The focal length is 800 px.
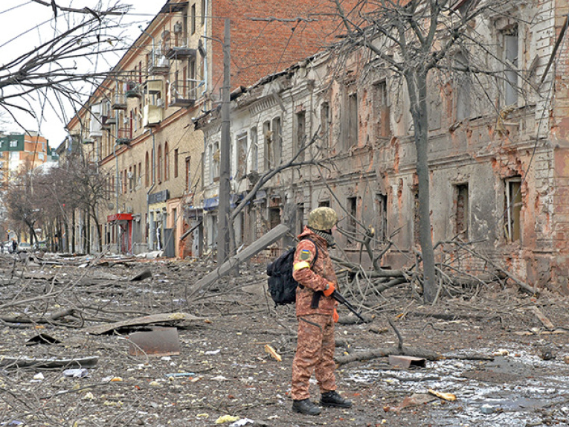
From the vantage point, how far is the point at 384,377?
7994mm

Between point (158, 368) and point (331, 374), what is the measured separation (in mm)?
2533

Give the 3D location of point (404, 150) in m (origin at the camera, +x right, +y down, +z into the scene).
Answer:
(3.24, -1.69, 21.33)

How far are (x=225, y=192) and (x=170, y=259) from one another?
1797cm

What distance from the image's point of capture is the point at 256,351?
972cm

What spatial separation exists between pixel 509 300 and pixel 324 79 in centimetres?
994

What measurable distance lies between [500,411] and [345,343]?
3.26 meters

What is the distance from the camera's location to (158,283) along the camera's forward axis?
69.1ft

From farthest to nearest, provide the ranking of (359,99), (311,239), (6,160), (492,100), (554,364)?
(6,160), (359,99), (492,100), (554,364), (311,239)

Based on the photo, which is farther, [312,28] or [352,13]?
[312,28]

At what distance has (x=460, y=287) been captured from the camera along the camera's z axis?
50.7 ft

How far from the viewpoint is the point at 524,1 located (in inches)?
657

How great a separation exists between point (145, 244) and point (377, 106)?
101 ft

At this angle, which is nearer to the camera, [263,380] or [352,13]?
[263,380]

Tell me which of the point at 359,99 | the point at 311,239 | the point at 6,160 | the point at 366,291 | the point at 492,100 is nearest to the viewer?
the point at 311,239

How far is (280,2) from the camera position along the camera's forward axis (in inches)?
1425

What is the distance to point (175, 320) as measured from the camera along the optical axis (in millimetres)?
11541

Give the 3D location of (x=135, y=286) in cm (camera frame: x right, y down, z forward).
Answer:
(-350, 173, 1903)

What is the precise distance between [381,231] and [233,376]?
1484 centimetres

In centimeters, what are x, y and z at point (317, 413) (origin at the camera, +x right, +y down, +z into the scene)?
(27, 159, 633)

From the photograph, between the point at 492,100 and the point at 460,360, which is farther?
the point at 492,100

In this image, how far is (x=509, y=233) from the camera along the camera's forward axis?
17420mm

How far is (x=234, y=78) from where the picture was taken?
35.9 metres
